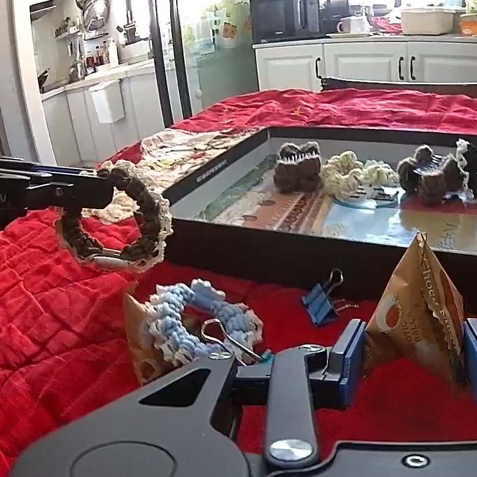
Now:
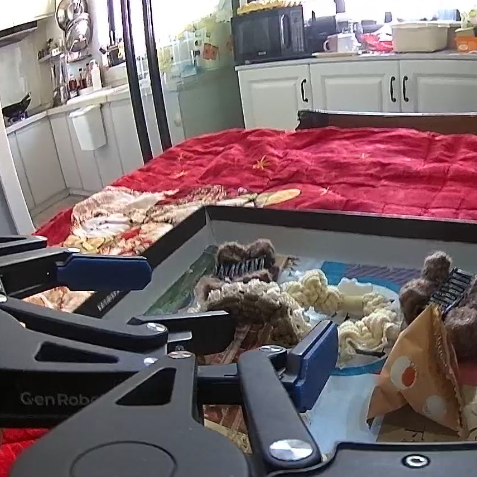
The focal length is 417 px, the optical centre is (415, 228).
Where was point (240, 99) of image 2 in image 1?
[257, 75]
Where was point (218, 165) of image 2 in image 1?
[262, 113]
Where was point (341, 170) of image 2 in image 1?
[361, 116]
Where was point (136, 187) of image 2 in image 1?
[192, 129]
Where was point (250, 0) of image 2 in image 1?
out of view
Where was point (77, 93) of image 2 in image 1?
[94, 69]
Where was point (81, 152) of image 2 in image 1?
[99, 125]
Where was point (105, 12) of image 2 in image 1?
out of view
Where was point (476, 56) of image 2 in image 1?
out of view
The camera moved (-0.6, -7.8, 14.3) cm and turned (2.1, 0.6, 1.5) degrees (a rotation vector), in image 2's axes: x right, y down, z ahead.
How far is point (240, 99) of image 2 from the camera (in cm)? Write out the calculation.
Same point in image 1: (257, 75)
Lens distortion: too large to triangulate
Depth ≈ 210.5 cm
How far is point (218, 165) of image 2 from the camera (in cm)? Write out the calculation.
Same point in image 1: (262, 113)
Lens distortion: too large to triangulate
Depth ≈ 49.4 cm
